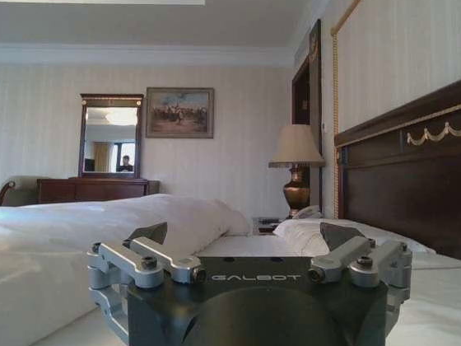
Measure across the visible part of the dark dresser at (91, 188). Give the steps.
Real size ~ 120.9 cm
Endpoints: (38, 191), (159, 185)
Size in pixels = sqrt((159 - 38)**2 + (191 - 185)**2) = 121 px
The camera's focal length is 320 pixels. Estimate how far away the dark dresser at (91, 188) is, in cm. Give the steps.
Distance from the camera = focal length * real size / size in pixels = 320 * 120.9 / 121 = 319.7 cm
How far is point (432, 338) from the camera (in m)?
0.432
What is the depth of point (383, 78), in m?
1.539
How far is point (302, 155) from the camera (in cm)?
231.7
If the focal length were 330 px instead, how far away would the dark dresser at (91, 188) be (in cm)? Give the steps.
Distance from the camera = focal length * real size / size in pixels = 330 * 120.9 / 121 = 329.7 cm
